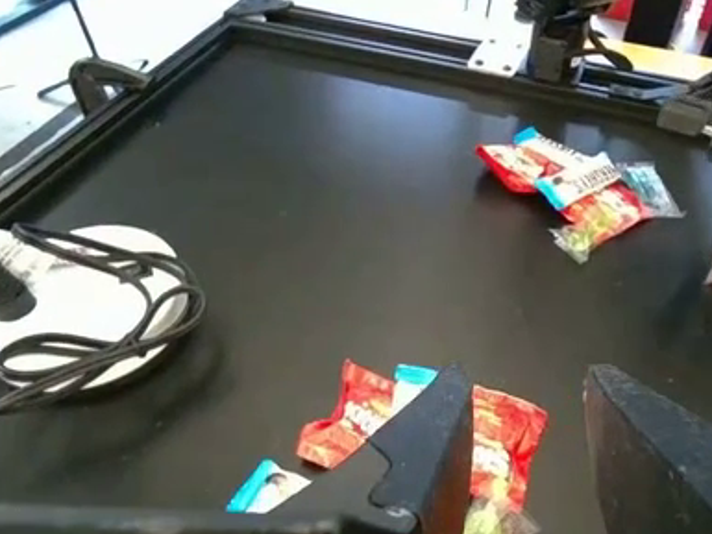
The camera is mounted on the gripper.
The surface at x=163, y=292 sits 0.39 m from the camera.
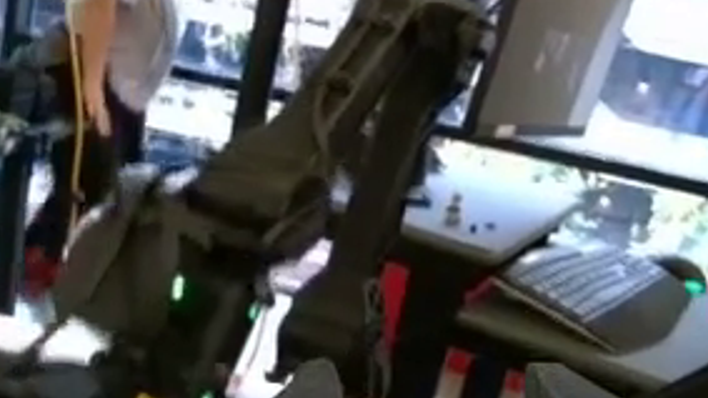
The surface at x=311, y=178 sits 0.48 m from the camera.
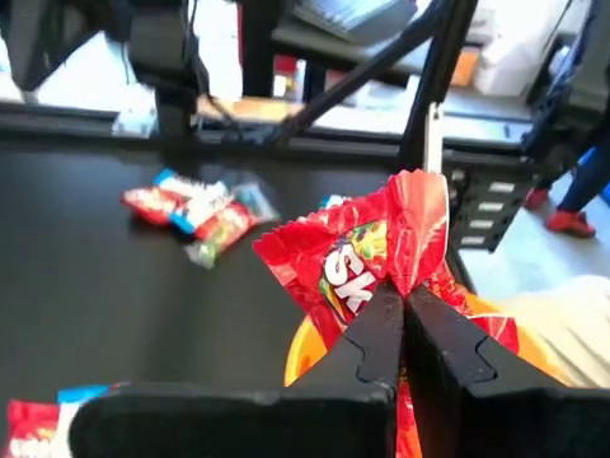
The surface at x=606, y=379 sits 0.52 m from the camera.
